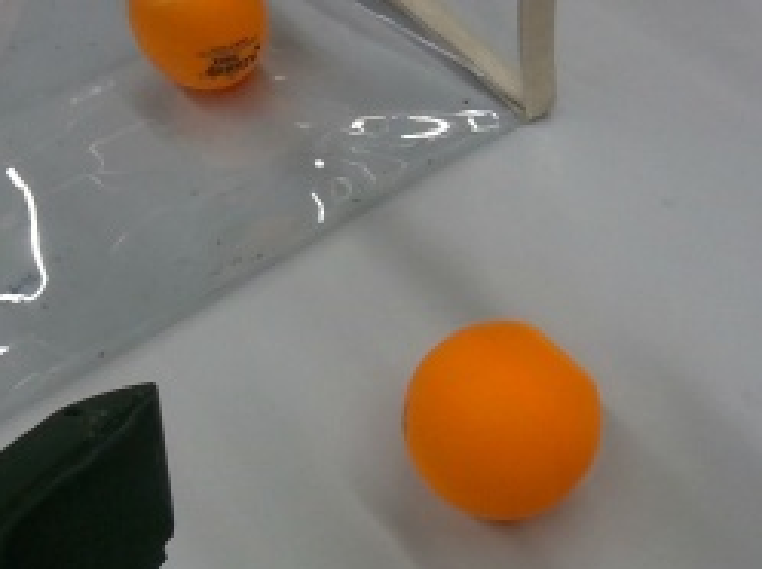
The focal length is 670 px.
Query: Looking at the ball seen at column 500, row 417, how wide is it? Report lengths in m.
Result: 0.038
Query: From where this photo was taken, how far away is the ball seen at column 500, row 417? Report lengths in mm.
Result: 121
